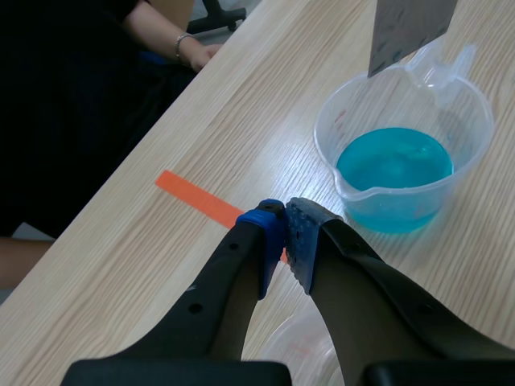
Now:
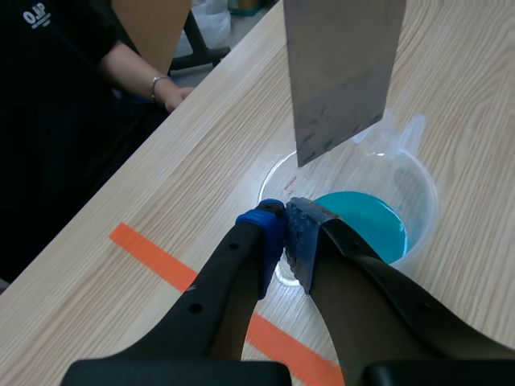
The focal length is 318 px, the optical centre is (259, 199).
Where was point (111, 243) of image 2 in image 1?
[157, 188]
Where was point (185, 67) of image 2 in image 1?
[200, 32]
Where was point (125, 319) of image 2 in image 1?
[177, 254]
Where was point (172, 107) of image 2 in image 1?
[199, 64]
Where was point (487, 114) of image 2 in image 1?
out of view
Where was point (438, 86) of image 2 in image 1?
[482, 24]
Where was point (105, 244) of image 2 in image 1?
[151, 189]
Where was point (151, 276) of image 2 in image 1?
[199, 216]
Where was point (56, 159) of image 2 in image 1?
[92, 117]
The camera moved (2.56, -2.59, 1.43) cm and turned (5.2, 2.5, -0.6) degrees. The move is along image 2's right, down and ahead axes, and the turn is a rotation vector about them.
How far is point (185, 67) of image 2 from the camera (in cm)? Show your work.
Same point in image 1: (200, 32)
Lens distortion: small
Without the rotation = (200, 32) rotated by (-5.2, -2.5, 0.6) degrees = (190, 65)
Shift in x = 190 − 185 = 5 px, too small to triangulate
Depth by eye ≈ 162.0 cm
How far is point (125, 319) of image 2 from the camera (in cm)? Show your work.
Same point in image 1: (177, 254)
Lens distortion: small
Without the rotation = (177, 254) rotated by (-5.2, -2.5, 0.6) degrees = (159, 284)
Shift in y = 284 − 319 = -35 px
Pixels from centre = 284 − 199 = 85 px
Depth = (focal length × move down − pixels from centre × move ahead) ÷ shift = (318 × (-2.59) − 85 × 1.43) ÷ (-35) = (-823.62 − 121.55) ÷ (-35) = -945.17 ÷ (-35) = 27.0 cm
